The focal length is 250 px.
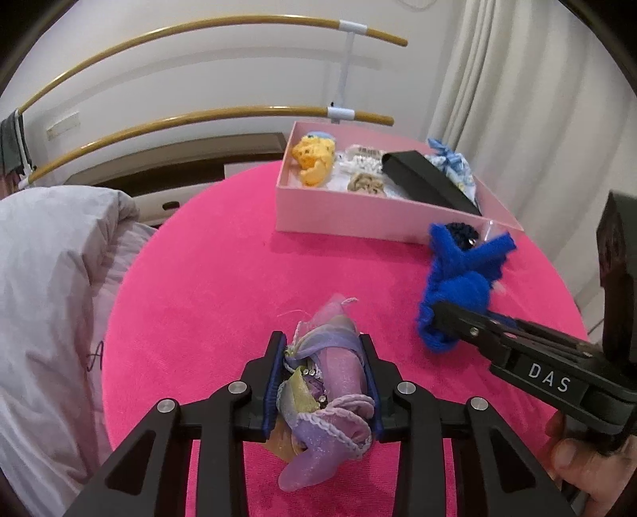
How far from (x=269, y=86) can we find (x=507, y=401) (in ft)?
3.96

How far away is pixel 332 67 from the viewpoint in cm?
80.6

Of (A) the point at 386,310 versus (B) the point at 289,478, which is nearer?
(B) the point at 289,478

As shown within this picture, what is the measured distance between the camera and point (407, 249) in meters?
0.22

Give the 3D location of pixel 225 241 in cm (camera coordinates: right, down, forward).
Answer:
(-8.1, -3.3, 20.5)

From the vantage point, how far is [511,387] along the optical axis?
5.67 inches

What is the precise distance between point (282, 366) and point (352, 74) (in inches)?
48.83

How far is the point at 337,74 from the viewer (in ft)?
2.75

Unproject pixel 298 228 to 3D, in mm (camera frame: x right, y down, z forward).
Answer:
(-18, -44, 212)

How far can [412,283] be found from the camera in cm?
19.7

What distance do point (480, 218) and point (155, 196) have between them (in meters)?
1.08

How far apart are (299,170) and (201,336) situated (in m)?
0.20

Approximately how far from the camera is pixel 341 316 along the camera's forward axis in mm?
120

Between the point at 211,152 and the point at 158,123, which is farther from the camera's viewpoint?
the point at 211,152

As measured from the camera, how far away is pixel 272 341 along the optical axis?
108 millimetres

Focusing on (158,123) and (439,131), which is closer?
(158,123)

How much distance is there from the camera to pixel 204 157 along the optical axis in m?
0.82

